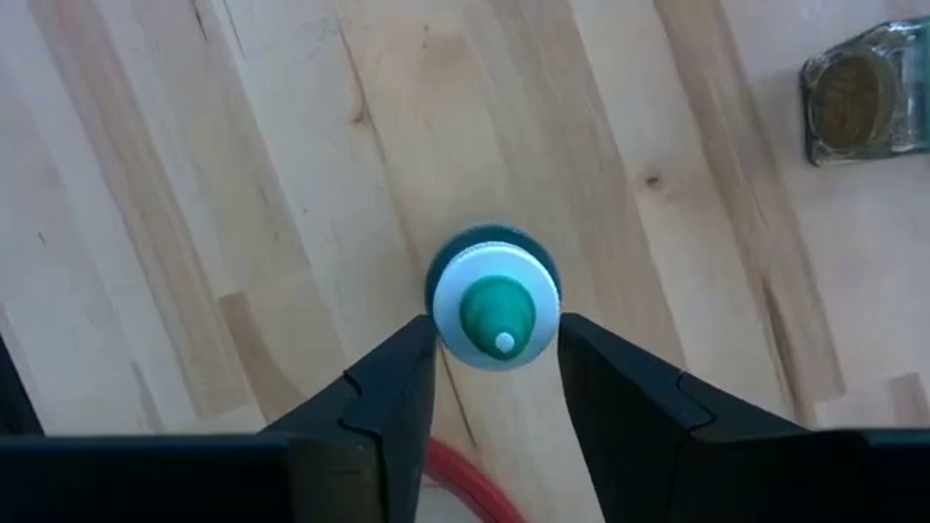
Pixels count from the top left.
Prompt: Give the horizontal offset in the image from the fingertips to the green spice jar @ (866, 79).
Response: Maybe 12.1 cm right.

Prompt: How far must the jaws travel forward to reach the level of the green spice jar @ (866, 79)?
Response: Looks like 6.7 cm.

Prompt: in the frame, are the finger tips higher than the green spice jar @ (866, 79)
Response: No.

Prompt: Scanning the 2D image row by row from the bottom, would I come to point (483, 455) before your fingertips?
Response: Yes.

